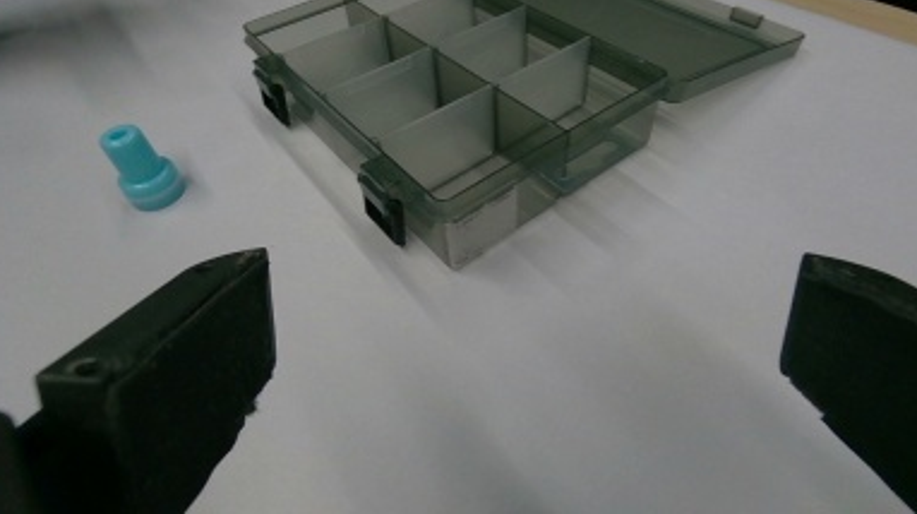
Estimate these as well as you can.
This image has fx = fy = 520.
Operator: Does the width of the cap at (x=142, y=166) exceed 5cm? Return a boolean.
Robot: false
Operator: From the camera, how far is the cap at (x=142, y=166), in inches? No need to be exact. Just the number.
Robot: 10
